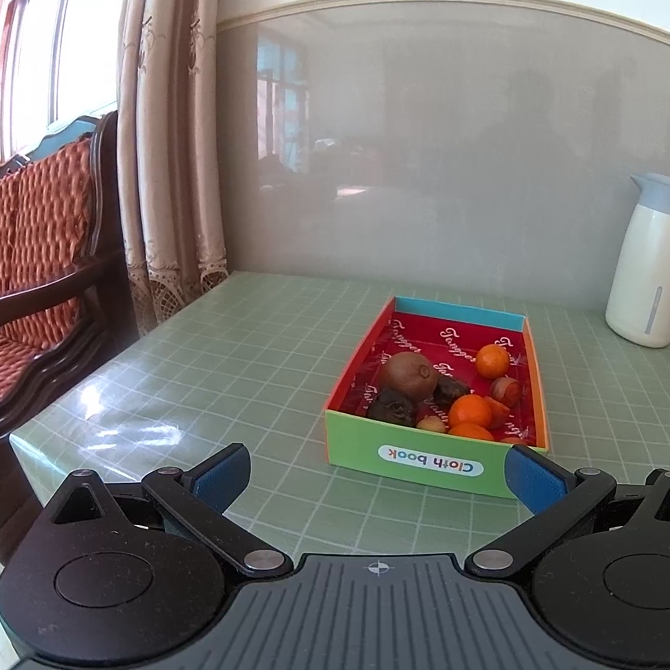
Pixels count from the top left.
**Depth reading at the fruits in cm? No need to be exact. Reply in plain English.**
That's 32 cm.

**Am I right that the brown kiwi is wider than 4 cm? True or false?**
True

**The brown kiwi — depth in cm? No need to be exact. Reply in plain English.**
The brown kiwi sits about 33 cm away.

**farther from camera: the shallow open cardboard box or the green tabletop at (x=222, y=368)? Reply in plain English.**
It's the green tabletop.

